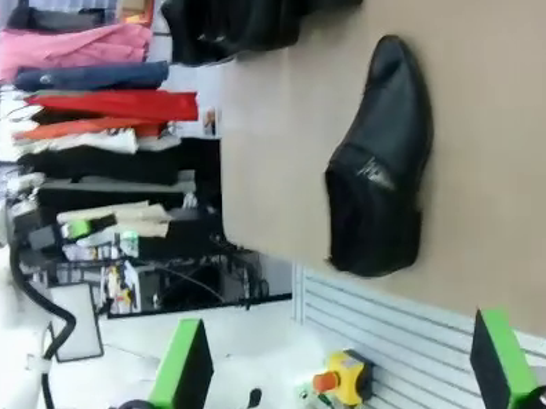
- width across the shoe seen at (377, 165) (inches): 4
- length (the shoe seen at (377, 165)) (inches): 11
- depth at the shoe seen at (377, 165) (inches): 21
